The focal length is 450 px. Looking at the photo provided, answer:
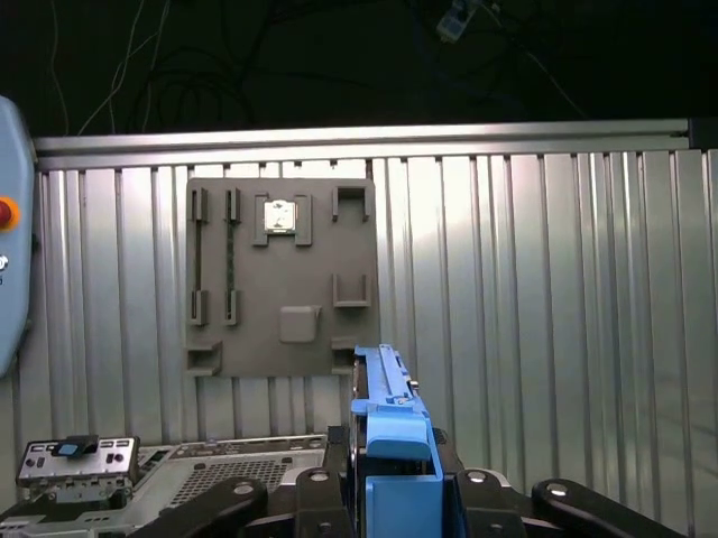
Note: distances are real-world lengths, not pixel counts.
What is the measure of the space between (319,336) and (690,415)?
44.6 centimetres

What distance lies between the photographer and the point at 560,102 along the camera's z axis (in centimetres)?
135.4

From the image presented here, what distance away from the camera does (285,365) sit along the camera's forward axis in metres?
0.49

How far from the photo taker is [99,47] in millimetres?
1297

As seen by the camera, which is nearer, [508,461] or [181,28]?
[508,461]

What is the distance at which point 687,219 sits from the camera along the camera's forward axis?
519mm

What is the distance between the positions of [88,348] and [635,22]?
5.519ft

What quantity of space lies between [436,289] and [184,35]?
48.78 inches

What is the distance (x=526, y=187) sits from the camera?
0.51 m

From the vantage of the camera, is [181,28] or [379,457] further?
[181,28]

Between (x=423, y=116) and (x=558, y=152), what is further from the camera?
(x=423, y=116)

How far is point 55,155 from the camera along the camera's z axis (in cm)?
48.9

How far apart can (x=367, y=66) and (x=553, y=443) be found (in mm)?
1173

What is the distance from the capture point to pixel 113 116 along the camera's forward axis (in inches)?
51.05

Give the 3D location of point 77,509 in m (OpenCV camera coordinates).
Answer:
(-0.221, 0.185, 0.345)

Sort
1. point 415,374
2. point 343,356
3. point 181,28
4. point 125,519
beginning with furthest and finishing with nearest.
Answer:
point 181,28 → point 415,374 → point 343,356 → point 125,519

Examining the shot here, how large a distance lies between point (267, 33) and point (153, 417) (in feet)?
3.95

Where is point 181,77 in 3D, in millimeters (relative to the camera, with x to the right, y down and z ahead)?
(-526, -583, 1302)

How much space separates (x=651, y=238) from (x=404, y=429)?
20.63 inches

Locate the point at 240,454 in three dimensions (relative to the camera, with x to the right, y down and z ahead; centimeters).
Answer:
(-11.7, 17.7, 43.6)

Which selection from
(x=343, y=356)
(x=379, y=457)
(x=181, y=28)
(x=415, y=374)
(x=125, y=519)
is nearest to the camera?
(x=379, y=457)

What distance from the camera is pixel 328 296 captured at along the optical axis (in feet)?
1.60

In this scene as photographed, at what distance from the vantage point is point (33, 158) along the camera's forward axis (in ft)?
1.52
